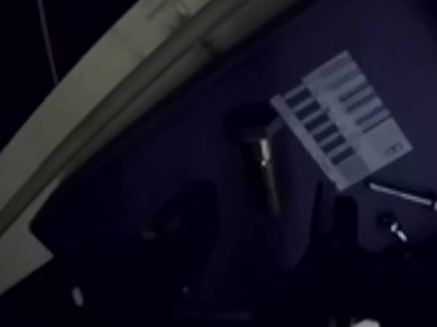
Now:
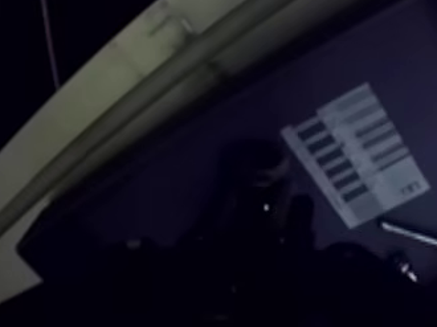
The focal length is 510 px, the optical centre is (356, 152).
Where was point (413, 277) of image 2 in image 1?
[403, 236]
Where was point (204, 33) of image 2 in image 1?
[197, 14]
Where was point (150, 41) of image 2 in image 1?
[148, 25]
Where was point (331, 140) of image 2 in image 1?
[317, 106]
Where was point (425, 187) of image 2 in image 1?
[408, 147]
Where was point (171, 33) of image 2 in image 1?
[167, 16]
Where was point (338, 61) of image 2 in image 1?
[318, 32]
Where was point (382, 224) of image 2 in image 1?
[369, 184]
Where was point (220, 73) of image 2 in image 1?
[213, 50]
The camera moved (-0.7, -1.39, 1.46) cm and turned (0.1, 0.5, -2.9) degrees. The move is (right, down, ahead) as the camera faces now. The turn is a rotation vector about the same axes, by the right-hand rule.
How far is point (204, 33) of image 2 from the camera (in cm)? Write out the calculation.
Match in image 1: (197, 14)
Lens distortion: too large to triangulate
Estimated depth ≈ 17.1 cm
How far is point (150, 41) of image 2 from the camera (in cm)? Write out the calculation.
Match in image 1: (148, 25)
Lens distortion: too large to triangulate
Estimated depth ≈ 16.6 cm
